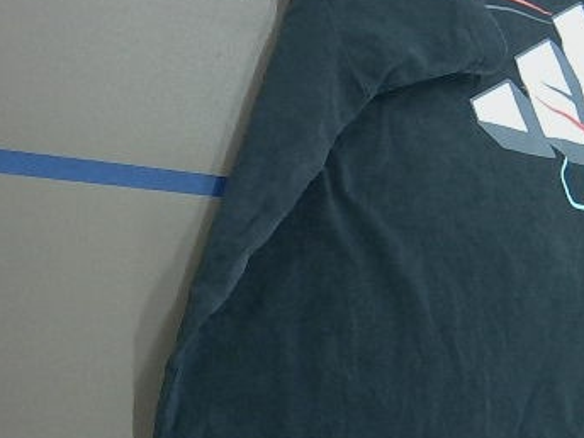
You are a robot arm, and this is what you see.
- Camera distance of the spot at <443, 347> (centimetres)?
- approximately 40.0 cm
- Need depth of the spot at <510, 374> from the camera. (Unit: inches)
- approximately 16.5 in
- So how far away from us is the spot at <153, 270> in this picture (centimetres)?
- approximately 33.3 cm
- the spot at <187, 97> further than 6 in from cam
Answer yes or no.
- yes
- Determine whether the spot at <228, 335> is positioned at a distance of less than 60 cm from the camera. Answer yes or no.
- yes
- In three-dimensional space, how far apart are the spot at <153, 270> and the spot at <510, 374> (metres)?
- approximately 0.201 m
